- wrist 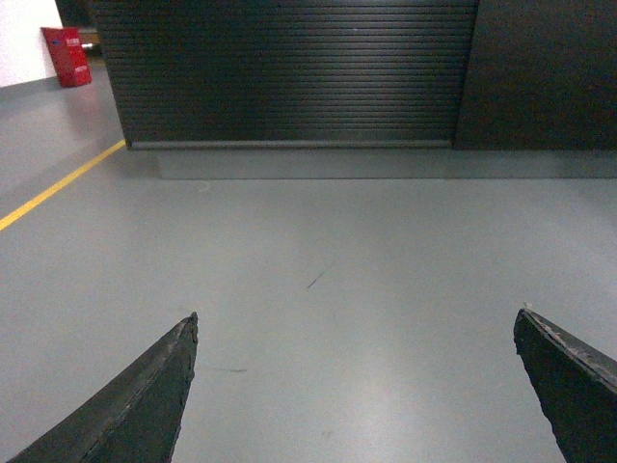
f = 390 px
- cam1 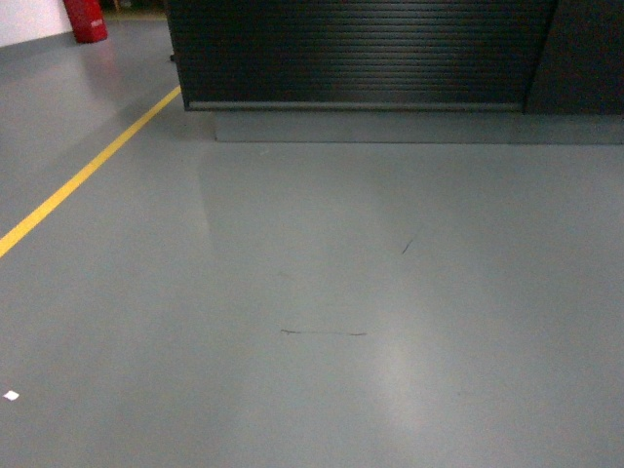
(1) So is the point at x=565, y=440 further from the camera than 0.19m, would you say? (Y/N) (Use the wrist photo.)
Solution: N
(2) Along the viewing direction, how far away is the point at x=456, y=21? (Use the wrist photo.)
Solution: Approx. 1.32m
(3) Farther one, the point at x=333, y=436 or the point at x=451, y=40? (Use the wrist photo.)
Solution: The point at x=451, y=40
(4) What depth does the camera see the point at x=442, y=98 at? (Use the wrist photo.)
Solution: Approx. 1.46m
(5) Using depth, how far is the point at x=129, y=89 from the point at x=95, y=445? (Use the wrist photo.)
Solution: Approx. 1.72m
